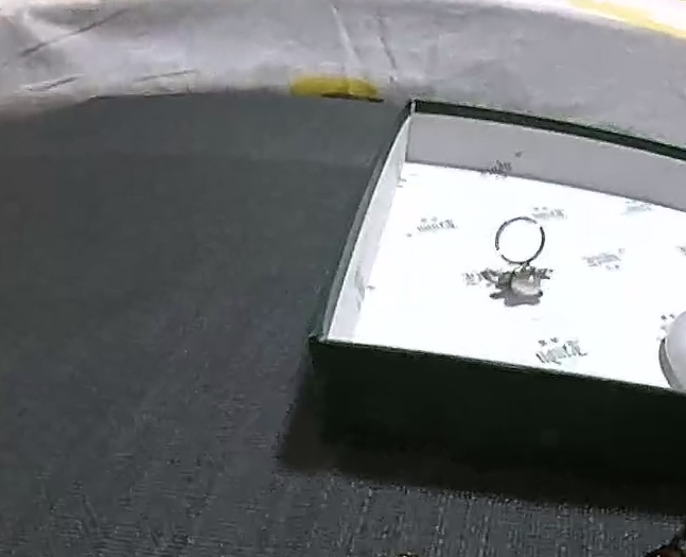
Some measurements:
For this image, determine the depth of pixel <267, 467>. -> 166 mm.
What's the range from the camera to pixel <130, 499>? -> 156 mm.
Camera-to-pixel <91, 501> range? -> 156 mm.
So how far away from us is pixel <478, 445> in this picture? -> 161 mm.
how far pixel <526, 524> from pixel <267, 467> -> 69 mm.
How far away does pixel <180, 214> sit from the point where this was shot? -> 298 mm.
So how far away from us is pixel <279, 97> in this picture? -> 506 mm.
Compute the norm of the vector from pixel <180, 214> to pixel <91, 501>. -> 166 mm.
